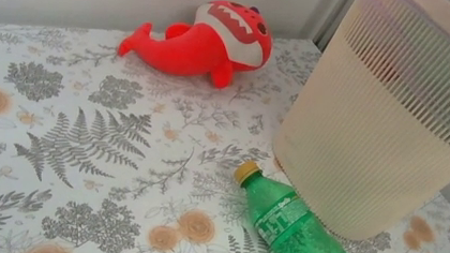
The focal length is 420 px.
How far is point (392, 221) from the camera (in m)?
0.520
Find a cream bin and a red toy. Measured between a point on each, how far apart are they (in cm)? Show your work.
Cream bin: at (398, 119), depth ≈ 42.5 cm
Red toy: at (199, 39), depth ≈ 58.2 cm
Difference in the image plane ≈ 25.5 cm
Depth difference = 58.2 − 42.5 = 15.7 cm
Straight-line distance = √(difference in the image plane² + depth difference²) = √(25.5² + 15.7²) = 29.9 cm
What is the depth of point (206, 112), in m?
0.585
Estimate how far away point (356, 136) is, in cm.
46.5
